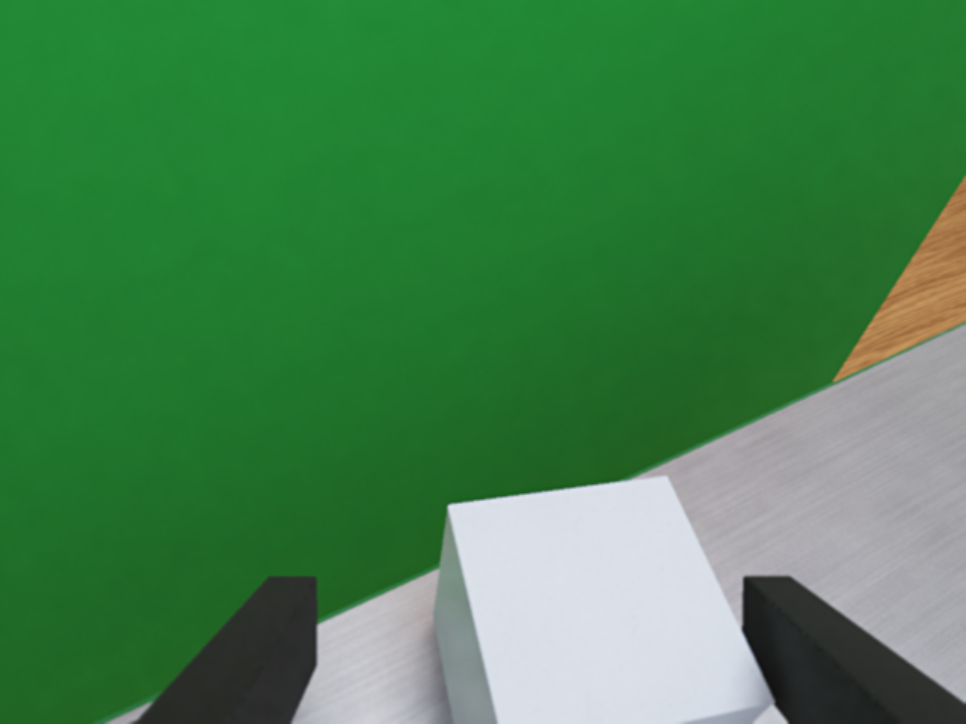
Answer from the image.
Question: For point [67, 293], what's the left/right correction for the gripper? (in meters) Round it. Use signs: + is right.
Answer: -0.26

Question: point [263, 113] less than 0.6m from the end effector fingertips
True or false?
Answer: true

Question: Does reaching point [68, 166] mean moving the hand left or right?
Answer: left

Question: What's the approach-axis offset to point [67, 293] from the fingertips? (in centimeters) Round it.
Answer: 35

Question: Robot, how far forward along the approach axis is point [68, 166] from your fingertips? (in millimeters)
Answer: 306

